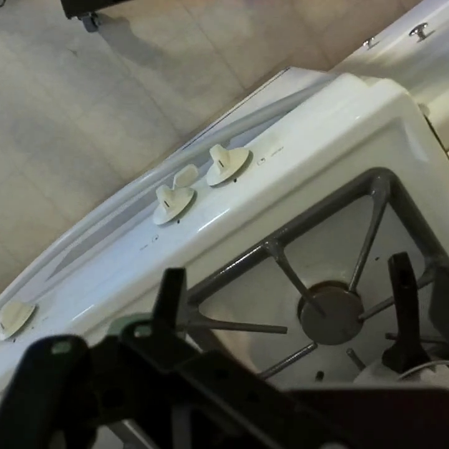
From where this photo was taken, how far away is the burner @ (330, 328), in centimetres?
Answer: 49.0 cm.
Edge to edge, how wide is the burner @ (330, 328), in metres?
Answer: 0.068 m.
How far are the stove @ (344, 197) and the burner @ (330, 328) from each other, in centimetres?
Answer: 15.1 cm.
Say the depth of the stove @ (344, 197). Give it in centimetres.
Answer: 42.4 cm.
